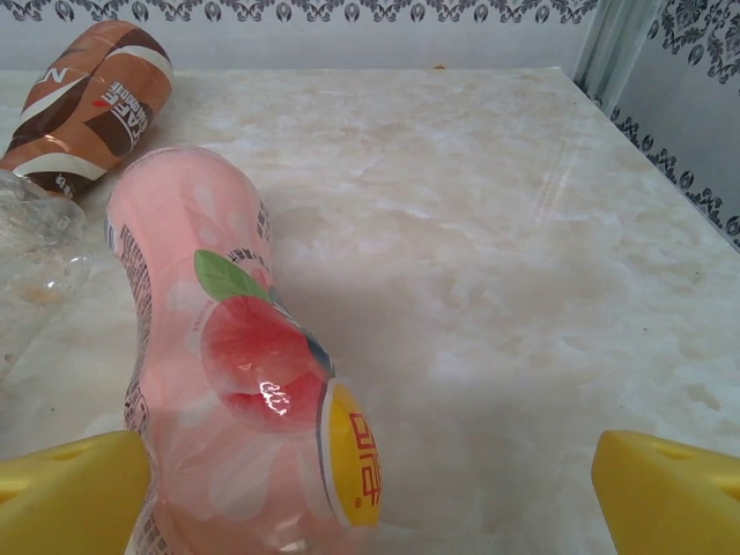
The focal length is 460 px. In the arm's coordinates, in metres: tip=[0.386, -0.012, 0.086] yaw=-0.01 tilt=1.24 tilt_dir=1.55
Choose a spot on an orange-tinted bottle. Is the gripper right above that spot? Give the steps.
Orange-tinted bottle: at (88, 110)
Going straight down, the gripper lands at: (370, 497)
Error right in the image ≈ -0.155 m
Error up in the image ≈ 0.204 m
Image right, in the arm's axes = (cos(yaw), sin(yaw)) = (cos(-0.01), sin(-0.01)) = (1.000, -0.010)
Image up, in the arm's axes = (-sin(yaw), cos(yaw)) = (0.010, 1.000)
Move = error right · image right + error up · image up = -0.155 · (1.000, -0.010) + 0.204 · (0.010, 1.000) = (-0.153, 0.206) m
New position = tip + move = (0.386, -0.012) + (-0.153, 0.206) = (0.233, 0.194) m
Length of the move = √((-0.153)² + 0.206²) = 0.257 m
Lined up (within 0.02 m)? 0.257 ≥ 0.02, so no
